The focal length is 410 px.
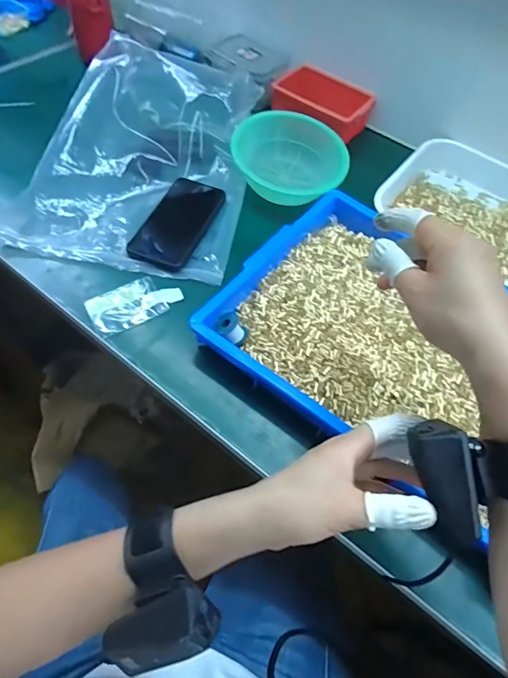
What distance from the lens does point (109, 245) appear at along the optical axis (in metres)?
0.52

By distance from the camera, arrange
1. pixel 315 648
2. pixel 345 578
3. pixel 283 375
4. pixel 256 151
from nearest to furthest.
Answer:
pixel 283 375, pixel 315 648, pixel 345 578, pixel 256 151

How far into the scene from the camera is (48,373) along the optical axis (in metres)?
1.10

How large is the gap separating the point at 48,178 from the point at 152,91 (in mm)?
250

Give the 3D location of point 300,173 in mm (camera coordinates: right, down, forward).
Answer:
(69, -248, 615)

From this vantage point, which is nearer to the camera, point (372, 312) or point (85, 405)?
point (372, 312)

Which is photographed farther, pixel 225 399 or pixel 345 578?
pixel 345 578

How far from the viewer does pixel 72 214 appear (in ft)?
1.78

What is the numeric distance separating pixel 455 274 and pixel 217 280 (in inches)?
11.99

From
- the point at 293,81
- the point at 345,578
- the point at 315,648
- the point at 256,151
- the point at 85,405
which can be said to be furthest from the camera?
the point at 85,405

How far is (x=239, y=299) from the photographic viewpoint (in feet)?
1.56

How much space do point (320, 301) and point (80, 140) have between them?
0.38 meters

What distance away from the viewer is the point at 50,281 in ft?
1.60

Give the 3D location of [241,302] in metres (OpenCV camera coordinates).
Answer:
(-0.014, -0.042, 0.480)

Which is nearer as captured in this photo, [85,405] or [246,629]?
[246,629]

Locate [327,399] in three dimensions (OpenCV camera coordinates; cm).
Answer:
(7.2, 6.0, 40.3)

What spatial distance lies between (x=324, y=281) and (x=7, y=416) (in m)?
1.10

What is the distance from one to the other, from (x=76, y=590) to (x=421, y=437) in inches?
9.76

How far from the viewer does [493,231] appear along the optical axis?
1.899ft

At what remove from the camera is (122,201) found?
561 mm

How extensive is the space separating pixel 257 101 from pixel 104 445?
828 mm

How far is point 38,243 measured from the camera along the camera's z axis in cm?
51.1

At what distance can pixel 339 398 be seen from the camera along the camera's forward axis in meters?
0.40
